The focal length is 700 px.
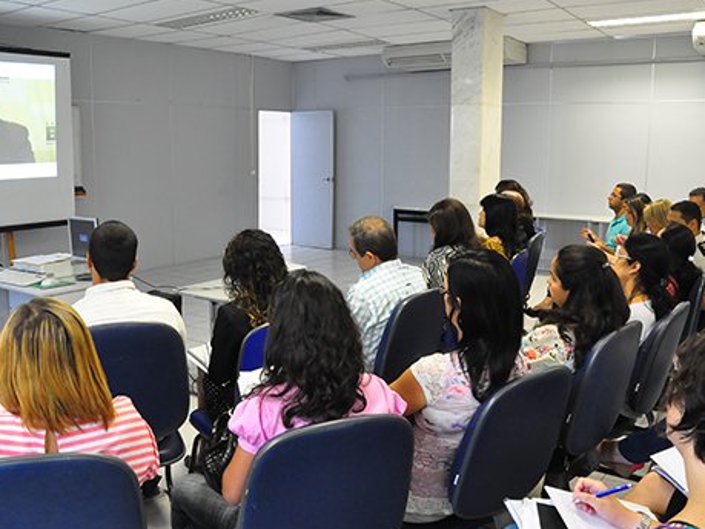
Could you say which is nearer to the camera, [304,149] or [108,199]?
[108,199]

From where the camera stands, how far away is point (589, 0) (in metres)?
6.20

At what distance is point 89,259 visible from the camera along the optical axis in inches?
122

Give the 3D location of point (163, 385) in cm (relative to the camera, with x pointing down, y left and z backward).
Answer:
(46, 72, -262)

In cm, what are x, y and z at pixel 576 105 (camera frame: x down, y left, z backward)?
(-199, -281, -891)

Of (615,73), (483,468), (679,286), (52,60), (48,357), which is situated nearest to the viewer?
(48,357)

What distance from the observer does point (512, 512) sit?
1.67 metres

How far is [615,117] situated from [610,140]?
279 mm

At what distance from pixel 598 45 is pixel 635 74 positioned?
1.87 feet

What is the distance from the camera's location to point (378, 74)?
10228mm

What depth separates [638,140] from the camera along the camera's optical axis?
28.3ft

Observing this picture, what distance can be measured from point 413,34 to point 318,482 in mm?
7345

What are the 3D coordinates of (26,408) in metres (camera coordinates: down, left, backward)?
(0.34, 0.77, -1.60)

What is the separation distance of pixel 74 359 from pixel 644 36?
839cm

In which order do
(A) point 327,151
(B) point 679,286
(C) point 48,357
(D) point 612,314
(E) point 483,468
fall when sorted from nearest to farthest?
(C) point 48,357 → (E) point 483,468 → (D) point 612,314 → (B) point 679,286 → (A) point 327,151

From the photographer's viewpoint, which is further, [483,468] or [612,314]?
[612,314]

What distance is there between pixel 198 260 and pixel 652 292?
285 inches

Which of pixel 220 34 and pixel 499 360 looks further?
pixel 220 34

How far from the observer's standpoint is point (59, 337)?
163 centimetres

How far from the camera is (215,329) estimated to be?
2746mm

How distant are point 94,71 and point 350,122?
3.98 meters

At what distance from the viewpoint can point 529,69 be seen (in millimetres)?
9125

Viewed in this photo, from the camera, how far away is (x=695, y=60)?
819 centimetres
